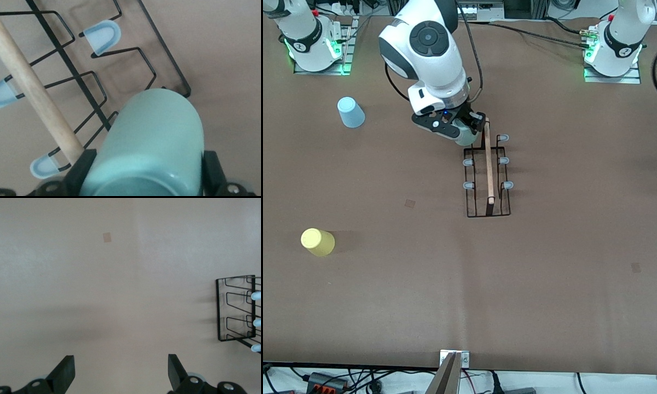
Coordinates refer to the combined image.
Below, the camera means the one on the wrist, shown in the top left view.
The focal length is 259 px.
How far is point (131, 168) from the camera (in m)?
0.109
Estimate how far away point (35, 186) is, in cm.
41.8
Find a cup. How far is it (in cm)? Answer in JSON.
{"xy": [147, 163], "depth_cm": 11.0}
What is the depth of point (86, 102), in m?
0.368
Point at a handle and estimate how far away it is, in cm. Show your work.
Pixel: (17, 64)
Opposite edges: (4, 64), (22, 52)
Span in the image = √((22 − 4)² + (64 − 52)²) = 22 px
Real span ≈ 1.4 cm
Depth = focal length × real span / span in the image = 259 × 1.4 / 22 = 16.5 cm
